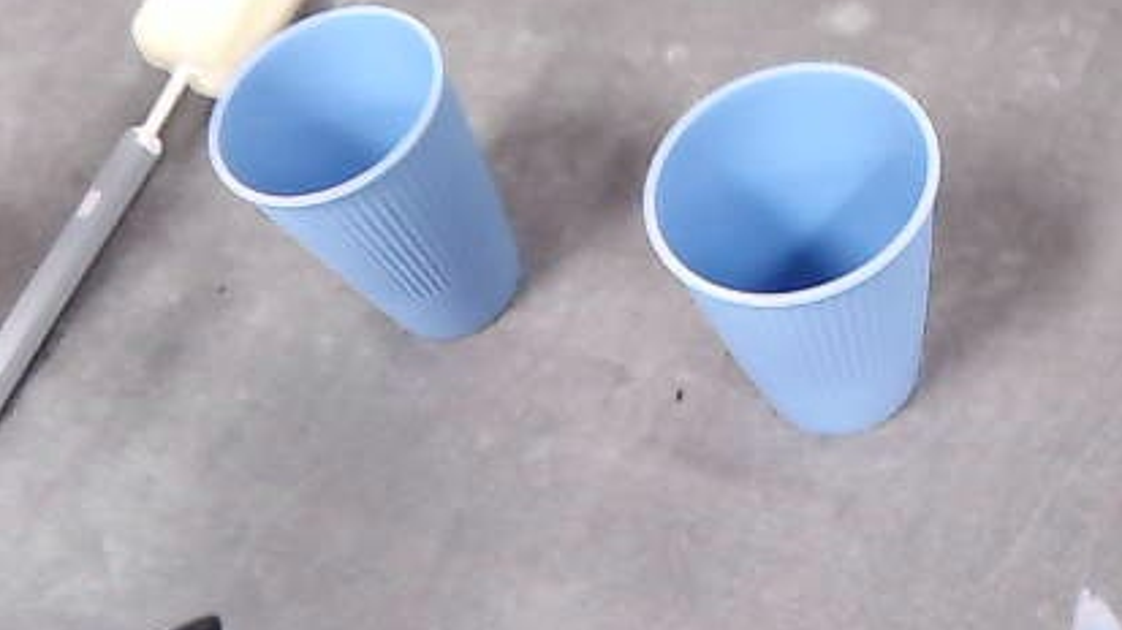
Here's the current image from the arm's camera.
Zoomed in at the top of this image and scrolling down, which of the cup or the grey handle comes into view first? Answer: the cup
From the camera's angle, does the cup head right if it's pushed away from the grey handle? Answer: yes
Cropping steadily from the right border, which object starts losing pixels first: the grey handle or the cup? Answer: the cup
Scanning the photo from top to bottom, which of the grey handle or the cup would you reach last? Answer: the grey handle
